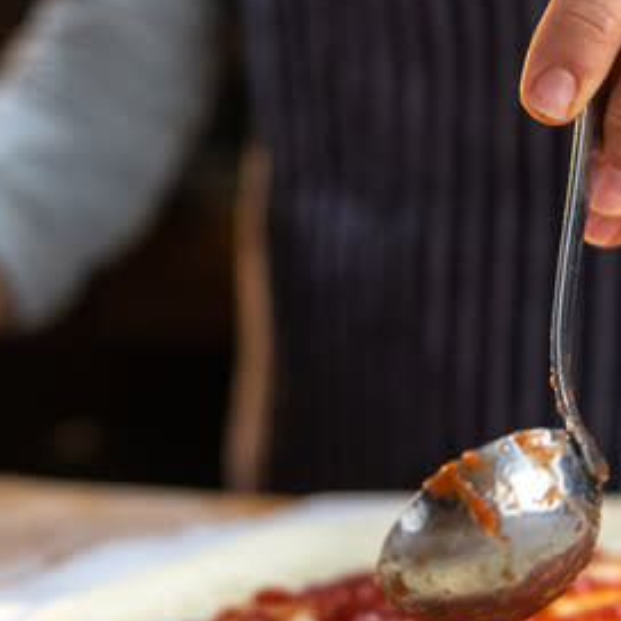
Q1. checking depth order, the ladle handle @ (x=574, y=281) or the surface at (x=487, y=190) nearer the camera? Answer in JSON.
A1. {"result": "ladle handle @ (x=574, y=281)"}

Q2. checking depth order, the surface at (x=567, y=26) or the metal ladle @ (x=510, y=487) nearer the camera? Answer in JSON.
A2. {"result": "surface at (x=567, y=26)"}

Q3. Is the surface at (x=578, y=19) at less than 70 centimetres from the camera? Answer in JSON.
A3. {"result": true}

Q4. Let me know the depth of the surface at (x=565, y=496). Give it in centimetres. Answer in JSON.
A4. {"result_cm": 59.2}

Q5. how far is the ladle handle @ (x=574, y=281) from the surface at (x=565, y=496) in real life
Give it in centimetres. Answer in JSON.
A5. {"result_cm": 8.0}

